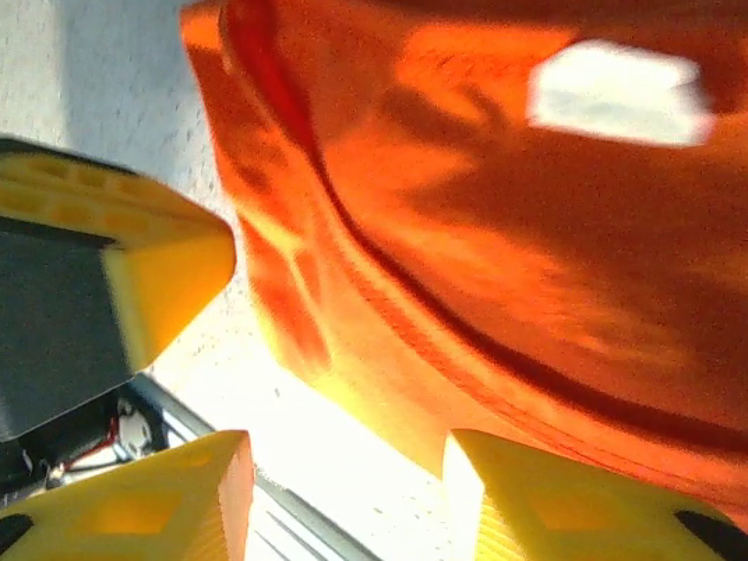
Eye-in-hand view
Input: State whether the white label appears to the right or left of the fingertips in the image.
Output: Right
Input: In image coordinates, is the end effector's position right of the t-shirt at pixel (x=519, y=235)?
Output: No
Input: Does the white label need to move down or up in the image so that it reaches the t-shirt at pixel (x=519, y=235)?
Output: Down
